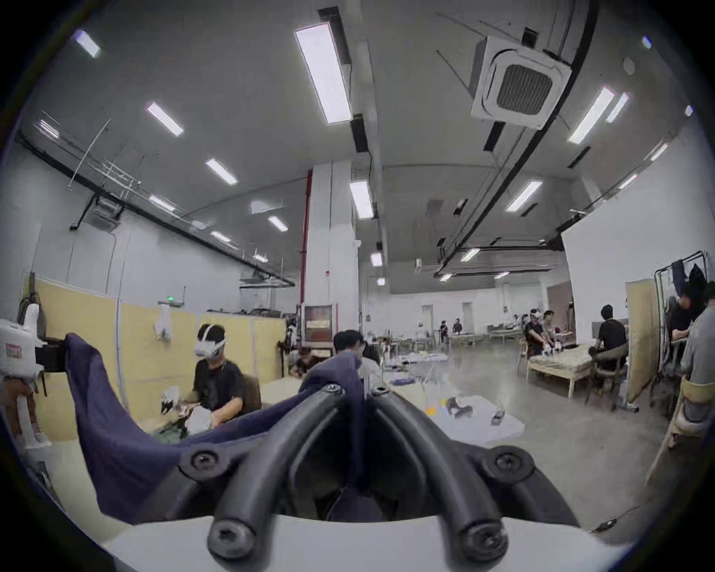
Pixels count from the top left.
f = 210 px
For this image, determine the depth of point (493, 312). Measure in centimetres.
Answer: about 870.2 centimetres
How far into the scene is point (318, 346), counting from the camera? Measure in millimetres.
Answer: about 3877 millimetres
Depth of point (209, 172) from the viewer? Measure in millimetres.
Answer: about 4539 millimetres
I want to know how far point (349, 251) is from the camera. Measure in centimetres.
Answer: about 445.1 centimetres
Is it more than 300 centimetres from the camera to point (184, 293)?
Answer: yes
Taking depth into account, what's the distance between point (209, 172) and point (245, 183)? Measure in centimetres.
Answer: about 120.2 centimetres
